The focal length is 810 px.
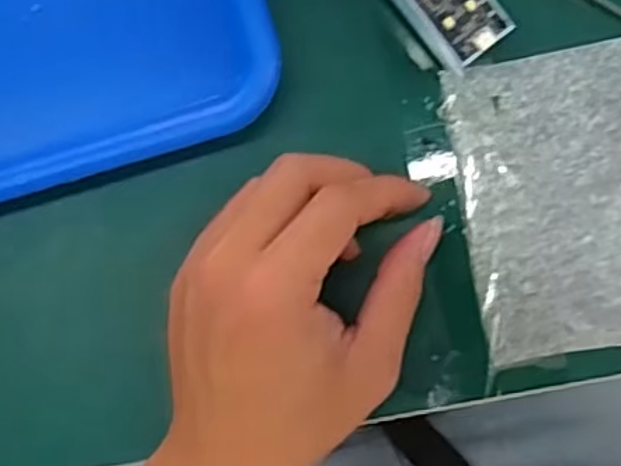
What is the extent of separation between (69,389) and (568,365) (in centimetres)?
20.6

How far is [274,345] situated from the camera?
10.93 inches

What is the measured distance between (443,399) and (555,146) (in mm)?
113

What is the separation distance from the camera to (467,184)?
34.0 cm

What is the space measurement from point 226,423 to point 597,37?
0.216 meters

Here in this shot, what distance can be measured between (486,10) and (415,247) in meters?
0.096

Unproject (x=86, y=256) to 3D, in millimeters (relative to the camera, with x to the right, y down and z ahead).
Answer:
(-97, 10, 347)

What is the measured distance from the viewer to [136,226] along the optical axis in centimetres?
34.6

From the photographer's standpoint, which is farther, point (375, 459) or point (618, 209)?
point (375, 459)

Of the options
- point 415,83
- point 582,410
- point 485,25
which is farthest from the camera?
point 582,410

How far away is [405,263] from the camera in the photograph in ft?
1.014

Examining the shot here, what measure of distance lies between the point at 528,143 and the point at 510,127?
1.0cm

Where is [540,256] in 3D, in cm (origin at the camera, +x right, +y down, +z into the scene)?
(9.3, 0.9, 33.4)

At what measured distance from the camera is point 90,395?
34.3 centimetres

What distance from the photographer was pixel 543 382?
0.336 meters

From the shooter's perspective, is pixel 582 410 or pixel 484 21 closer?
pixel 484 21

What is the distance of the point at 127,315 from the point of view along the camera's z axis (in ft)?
1.126

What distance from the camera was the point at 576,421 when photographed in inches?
18.02

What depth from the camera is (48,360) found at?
346mm

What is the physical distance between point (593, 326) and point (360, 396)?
0.341ft

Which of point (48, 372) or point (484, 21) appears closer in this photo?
point (484, 21)

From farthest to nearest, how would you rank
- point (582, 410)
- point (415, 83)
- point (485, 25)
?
point (582, 410) > point (415, 83) > point (485, 25)

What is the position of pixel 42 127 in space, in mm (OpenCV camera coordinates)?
(-140, -56, 414)
